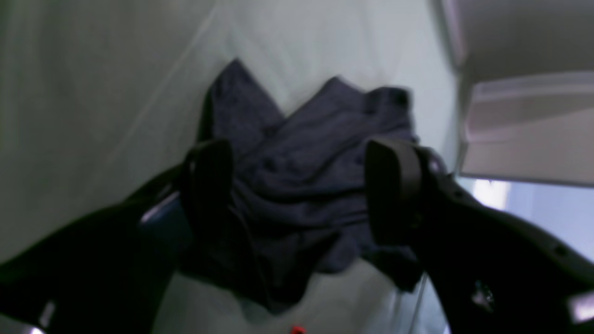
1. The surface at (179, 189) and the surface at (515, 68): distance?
~83.9 cm
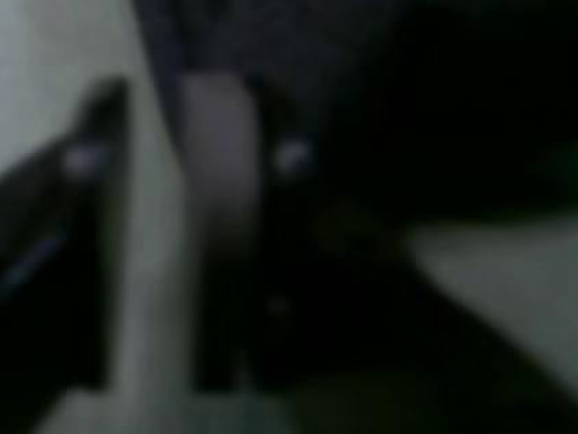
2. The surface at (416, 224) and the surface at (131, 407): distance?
~5.9 cm
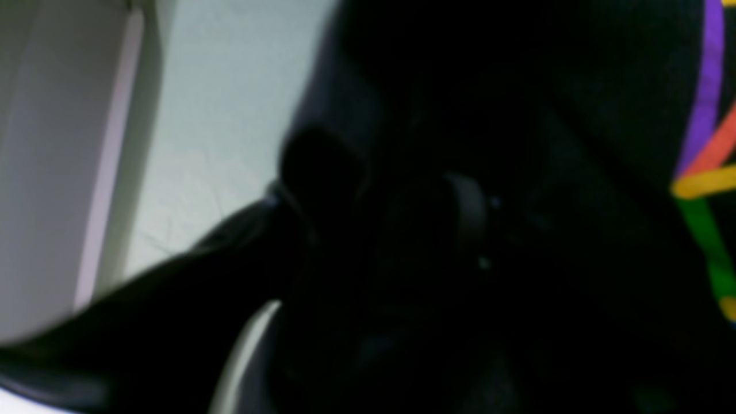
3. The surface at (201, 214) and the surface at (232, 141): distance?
~6.8 cm
